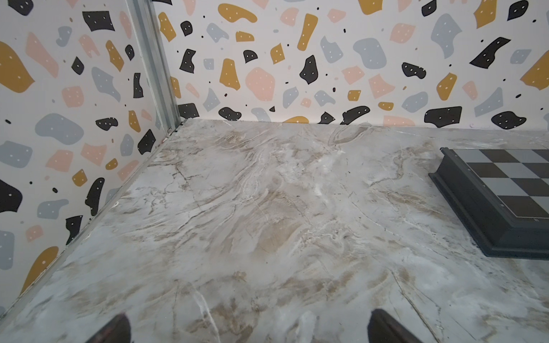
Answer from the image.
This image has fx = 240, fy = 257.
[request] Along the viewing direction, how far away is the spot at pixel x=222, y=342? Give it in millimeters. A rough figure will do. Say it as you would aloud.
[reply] one hundred seventy-five millimetres
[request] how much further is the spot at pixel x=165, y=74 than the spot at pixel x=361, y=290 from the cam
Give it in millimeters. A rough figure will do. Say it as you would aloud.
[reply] two hundred fifty millimetres
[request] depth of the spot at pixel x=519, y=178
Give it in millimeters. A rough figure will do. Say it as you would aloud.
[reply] two hundred seventy-five millimetres
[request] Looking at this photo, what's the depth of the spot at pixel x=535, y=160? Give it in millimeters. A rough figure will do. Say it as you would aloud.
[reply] two hundred ninety-nine millimetres
